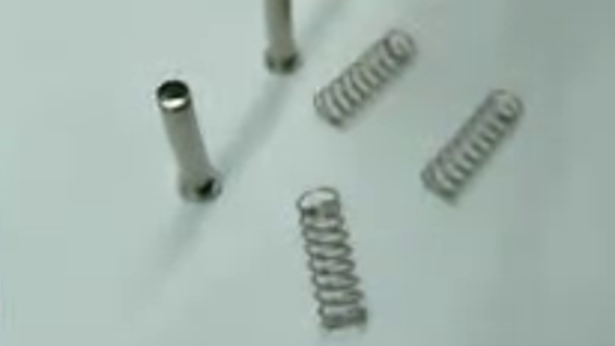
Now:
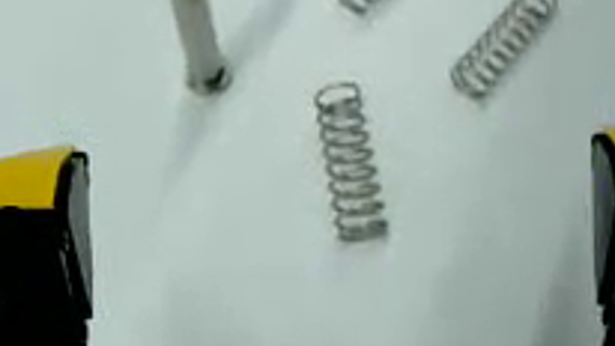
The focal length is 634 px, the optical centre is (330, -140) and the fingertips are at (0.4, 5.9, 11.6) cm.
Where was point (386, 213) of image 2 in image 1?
[365, 302]
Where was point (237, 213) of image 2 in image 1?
[227, 305]
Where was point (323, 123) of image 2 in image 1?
[305, 224]
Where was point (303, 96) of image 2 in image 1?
[286, 201]
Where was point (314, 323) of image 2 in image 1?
out of view
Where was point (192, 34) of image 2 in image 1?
[183, 147]
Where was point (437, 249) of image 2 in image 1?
[412, 334]
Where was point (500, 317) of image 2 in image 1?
out of view
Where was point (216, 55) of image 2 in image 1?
[206, 166]
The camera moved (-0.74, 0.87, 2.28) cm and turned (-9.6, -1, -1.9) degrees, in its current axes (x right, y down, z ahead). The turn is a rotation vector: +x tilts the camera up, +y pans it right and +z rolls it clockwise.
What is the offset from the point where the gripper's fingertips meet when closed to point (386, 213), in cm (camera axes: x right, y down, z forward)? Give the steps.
Same point in image 1: (365, 302)
Lens distortion: too large to triangulate
Estimated depth ≈ 17.6 cm
Right of the camera ≈ 1.8 cm
Down from the camera ≈ 11.1 cm
From the fingertips = (right, down, depth) - fingertips = (1.8, 11.1, 17.6) - (0.4, 5.9, 11.6) = (1.4, 5.2, 6.0) cm
Would closing now pinch that exact spot? no
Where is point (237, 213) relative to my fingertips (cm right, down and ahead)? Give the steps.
Same point in image 1: (227, 305)
Lens distortion: too large to triangulate
Estimated depth ≈ 17.5 cm
Right of the camera ≈ -2.9 cm
Down from the camera ≈ 11.1 cm
From the fingertips = (right, down, depth) - fingertips = (-2.9, 11.1, 17.5) - (0.4, 5.9, 11.6) = (-3.3, 5.2, 5.9) cm
Would closing now pinch that exact spot? no
